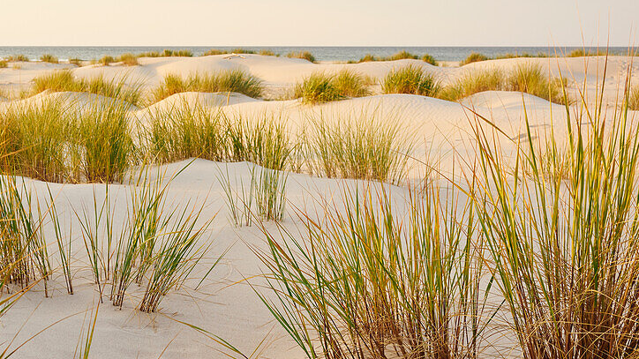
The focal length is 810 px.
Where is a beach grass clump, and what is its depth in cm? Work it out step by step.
Position in the image: (379, 282)
Endpoints: (267, 272), (483, 290)
Apparent span = sqrt((483 - 267)^2 + (290 - 272)^2) = 217 px
True span: about 85.0 cm
Distance from the camera = focal length * true span / apparent span = 810 * 85.0 / 217 = 317.3 cm
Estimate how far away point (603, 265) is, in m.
2.971
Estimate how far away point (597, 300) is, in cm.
296.1
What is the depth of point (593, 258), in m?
2.968
